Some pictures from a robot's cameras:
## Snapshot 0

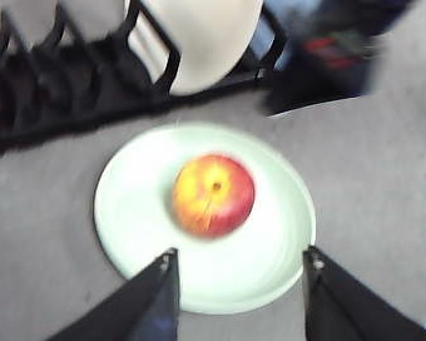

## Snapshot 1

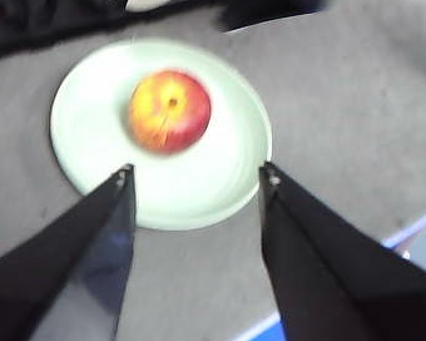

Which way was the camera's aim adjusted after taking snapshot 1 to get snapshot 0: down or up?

up

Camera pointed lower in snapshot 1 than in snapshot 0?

yes

